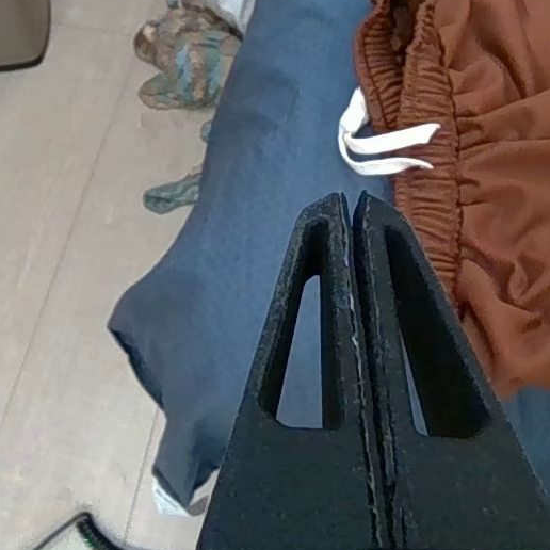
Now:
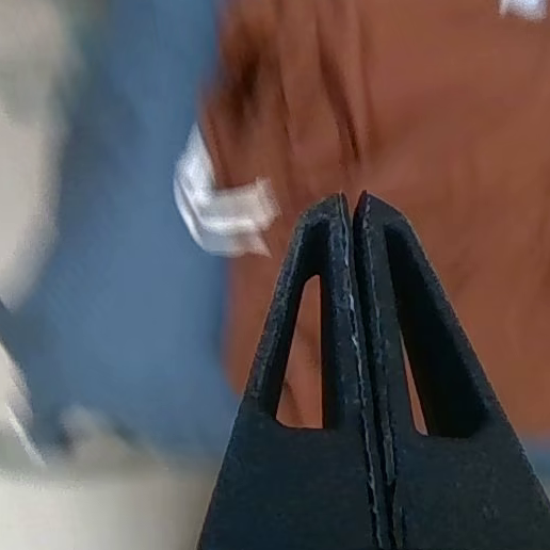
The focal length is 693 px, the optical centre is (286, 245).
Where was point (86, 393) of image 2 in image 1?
[231, 351]
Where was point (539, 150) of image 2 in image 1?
out of view
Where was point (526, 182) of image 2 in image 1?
out of view
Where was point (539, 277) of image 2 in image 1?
out of view
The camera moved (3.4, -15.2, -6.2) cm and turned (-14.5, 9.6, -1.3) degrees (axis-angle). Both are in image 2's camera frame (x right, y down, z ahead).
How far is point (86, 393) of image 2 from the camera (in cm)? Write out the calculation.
Same point in image 1: (231, 351)
Lens distortion: small
Without the rotation = (231, 351) rotated by (14.5, -9.6, 1.3) degrees = (111, 172)
Shift in y = 172 − 393 = -221 px
Pixels from centre = 172 − 245 = -73 px
Depth = (focal length × move down − pixels from centre × move ahead) / shift = (693 × (-15.2) − (-73) × (-6.2)) / (-221) = (-10533.6 − 452.6) / (-221) = -10986.2 / (-221) = 49.7 cm
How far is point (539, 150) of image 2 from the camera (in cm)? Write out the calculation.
Same point in image 1: out of view, so can't triangulate
Depth ≈ 54.7 cm
